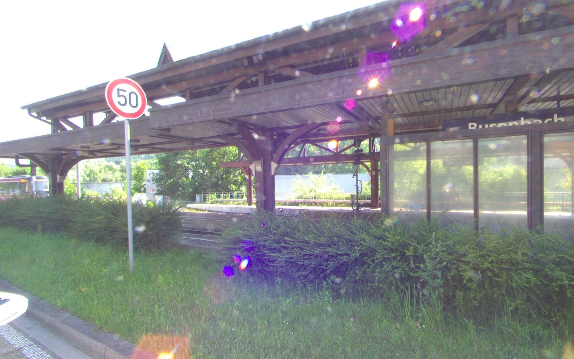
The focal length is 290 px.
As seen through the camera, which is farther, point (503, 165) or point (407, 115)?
point (407, 115)

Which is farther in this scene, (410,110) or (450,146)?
(410,110)

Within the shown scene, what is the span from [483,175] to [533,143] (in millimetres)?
654

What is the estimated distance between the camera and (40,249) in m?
6.01

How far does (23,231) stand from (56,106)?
16.1 ft

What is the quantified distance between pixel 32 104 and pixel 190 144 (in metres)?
7.35

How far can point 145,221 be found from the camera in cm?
588

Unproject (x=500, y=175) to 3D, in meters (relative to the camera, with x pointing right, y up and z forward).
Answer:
(2.84, 0.12, 3.91)

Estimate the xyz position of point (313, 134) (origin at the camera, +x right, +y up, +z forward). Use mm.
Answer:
(682, 1293, 7772)

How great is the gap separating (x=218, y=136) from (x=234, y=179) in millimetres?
22786

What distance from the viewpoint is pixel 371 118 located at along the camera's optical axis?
18.7 ft

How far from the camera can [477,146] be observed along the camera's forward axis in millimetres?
3999

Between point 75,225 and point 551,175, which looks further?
point 75,225

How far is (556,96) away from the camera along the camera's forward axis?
14.8ft

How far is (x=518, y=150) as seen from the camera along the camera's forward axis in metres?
3.81

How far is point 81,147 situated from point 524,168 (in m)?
11.2

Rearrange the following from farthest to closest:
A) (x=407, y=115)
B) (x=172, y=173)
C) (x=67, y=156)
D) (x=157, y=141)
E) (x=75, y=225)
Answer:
(x=172, y=173)
(x=67, y=156)
(x=157, y=141)
(x=75, y=225)
(x=407, y=115)

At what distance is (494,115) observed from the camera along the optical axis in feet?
16.6

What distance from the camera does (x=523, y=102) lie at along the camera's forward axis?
4793 millimetres

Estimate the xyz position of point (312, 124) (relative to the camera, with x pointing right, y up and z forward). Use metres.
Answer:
(0.57, 1.30, 6.60)

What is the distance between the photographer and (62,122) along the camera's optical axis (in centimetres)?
1205

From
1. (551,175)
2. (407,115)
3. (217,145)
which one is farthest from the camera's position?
(217,145)

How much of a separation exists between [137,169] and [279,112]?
70.4 m
